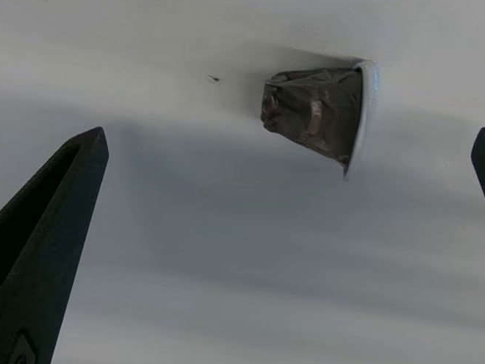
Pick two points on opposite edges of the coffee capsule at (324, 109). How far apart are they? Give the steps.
Actual size ≈ 2.6 cm
Edges: (264, 91), (368, 123)
Size in pixels = √((368 − 264)² + (123 − 91)²) = 109 px
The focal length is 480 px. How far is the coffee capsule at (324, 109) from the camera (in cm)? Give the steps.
Distance from the camera = focal length × actual size ÷ size in pixels = 480 × 2.6 ÷ 109 = 11.4 cm
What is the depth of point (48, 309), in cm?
8.9
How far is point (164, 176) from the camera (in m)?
0.147
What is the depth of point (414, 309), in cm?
17.5
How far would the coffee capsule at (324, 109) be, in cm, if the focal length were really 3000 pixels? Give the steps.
Distance from the camera = focal length × actual size ÷ size in pixels = 3000 × 2.6 ÷ 109 = 71.6 cm
